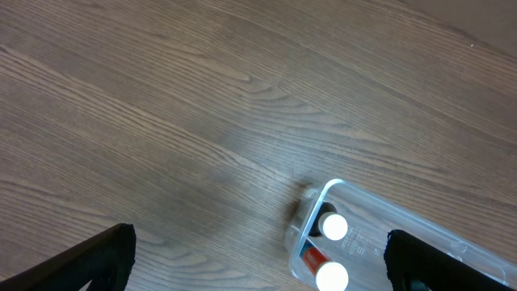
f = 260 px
Q: would 300 millimetres of forward travel leave the gripper short of the white ribbed cap near (333, 274)
True or false?
A: false
Q: Which way is the white ribbed cap near (333, 274), left or right of the gripper jaws?
A: right
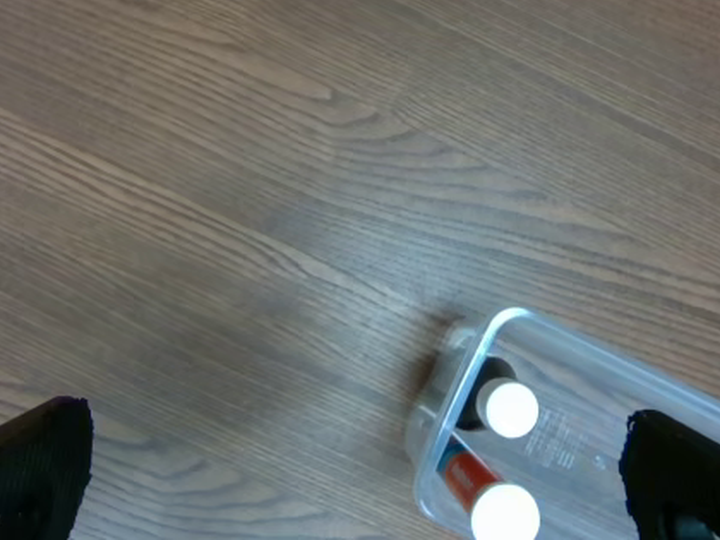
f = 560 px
Q: would 200 millimetres of forward travel leave the gripper short of the white ribbed cap near (503, 511)
True or false?
A: false
Q: Which way is the container near (595, 386), left or right of the gripper jaws?
A: right
